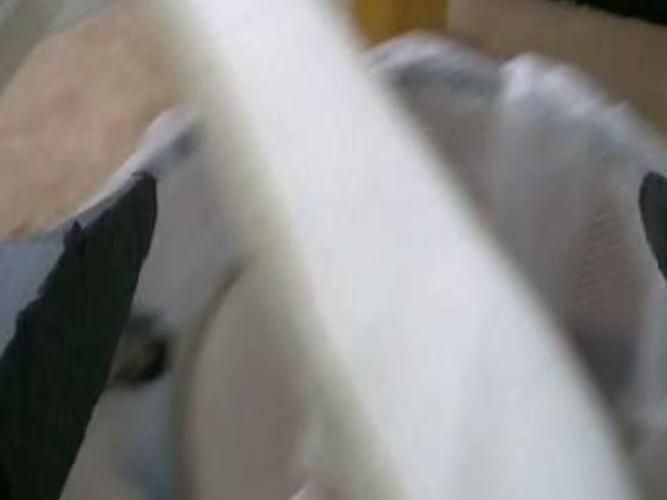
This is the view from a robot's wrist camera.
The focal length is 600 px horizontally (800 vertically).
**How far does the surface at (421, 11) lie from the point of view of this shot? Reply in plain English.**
903 millimeters, roughly.

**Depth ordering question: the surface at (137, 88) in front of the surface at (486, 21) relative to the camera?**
Yes

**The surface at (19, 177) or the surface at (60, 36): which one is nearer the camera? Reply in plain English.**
That would be the surface at (19, 177).

